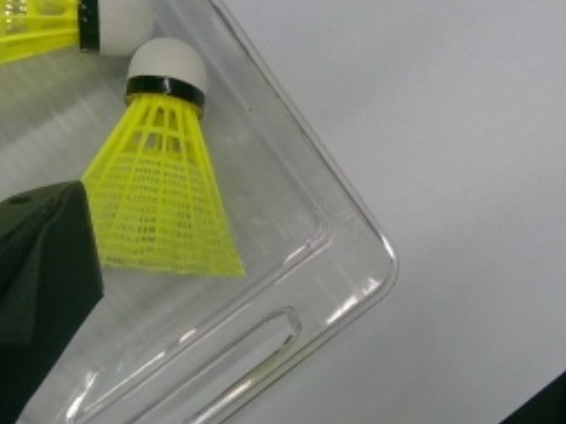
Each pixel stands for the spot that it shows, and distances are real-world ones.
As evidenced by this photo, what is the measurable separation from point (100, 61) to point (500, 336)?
0.685 ft

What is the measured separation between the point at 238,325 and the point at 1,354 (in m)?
0.141

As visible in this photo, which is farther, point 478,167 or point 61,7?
point 478,167

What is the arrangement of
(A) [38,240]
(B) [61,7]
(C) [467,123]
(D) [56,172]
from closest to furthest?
(A) [38,240], (B) [61,7], (D) [56,172], (C) [467,123]

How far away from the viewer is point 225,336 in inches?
7.93

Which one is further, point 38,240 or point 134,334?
point 134,334

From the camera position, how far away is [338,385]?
212mm

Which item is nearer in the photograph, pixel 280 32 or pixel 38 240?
pixel 38 240

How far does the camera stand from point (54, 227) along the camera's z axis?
0.077m

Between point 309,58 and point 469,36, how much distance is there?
70 mm

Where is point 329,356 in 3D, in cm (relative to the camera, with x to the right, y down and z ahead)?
(2.1, 6.4, 20.9)

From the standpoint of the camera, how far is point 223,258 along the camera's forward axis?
15.9 cm

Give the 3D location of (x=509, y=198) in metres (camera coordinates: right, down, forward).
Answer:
(0.103, -0.006, 0.212)

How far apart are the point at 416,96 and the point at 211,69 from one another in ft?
0.275

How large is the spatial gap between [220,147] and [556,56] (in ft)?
0.500

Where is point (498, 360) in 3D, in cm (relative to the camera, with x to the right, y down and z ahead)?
(10.4, 7.2, 22.2)

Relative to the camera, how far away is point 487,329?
0.219m

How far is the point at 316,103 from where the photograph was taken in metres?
0.194

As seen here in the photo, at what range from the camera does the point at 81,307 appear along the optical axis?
0.282 feet

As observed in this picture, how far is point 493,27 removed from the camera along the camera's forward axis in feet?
0.660

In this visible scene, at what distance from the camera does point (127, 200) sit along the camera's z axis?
5.66 inches

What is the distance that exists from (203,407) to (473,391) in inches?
5.01

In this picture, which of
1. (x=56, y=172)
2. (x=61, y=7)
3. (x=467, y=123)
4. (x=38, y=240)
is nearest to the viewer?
(x=38, y=240)
